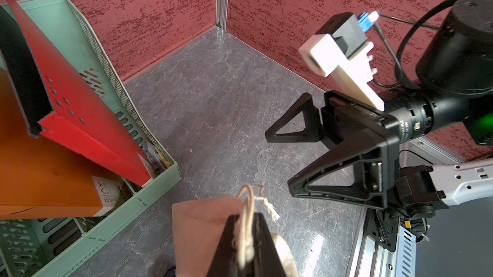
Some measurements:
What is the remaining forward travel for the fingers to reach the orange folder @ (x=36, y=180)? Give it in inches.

approx. 4.2 inches

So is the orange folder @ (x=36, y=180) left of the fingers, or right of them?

left

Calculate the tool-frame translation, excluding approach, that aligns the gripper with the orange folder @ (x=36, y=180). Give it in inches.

9.7 inches to the left, 3.1 inches down

